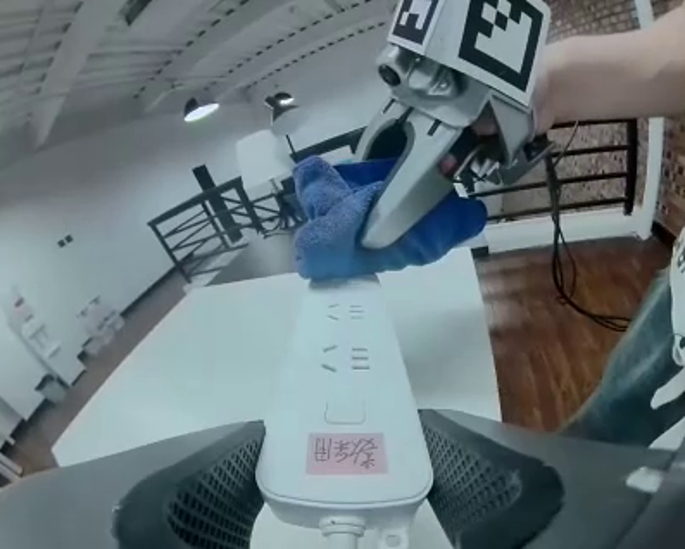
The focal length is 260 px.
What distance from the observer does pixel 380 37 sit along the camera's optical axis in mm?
3579

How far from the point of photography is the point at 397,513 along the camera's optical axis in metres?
0.07

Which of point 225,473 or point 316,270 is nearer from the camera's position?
point 225,473

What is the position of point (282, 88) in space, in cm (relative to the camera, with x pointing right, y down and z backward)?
(-111.2, -351.3, -423.4)

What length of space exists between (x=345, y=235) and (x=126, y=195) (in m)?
4.18

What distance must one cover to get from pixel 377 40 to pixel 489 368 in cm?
537.9

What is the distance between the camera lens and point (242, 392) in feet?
1.13

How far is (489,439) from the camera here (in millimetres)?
70

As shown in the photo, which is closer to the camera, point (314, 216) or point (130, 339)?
point (314, 216)

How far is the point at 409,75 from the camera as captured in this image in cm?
14.2

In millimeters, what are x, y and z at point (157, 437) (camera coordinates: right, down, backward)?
(-279, 251, -306)

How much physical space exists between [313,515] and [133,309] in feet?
13.43

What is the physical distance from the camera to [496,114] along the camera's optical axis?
12.1 cm

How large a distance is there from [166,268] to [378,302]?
4.26 metres

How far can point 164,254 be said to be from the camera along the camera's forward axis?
3450 mm

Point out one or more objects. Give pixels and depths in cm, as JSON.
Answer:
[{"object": "white power strip", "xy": [340, 384], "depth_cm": 11.3}, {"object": "pink label", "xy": [344, 451], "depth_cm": 8.7}]

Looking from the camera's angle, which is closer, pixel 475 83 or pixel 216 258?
pixel 475 83

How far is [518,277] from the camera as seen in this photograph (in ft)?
4.36
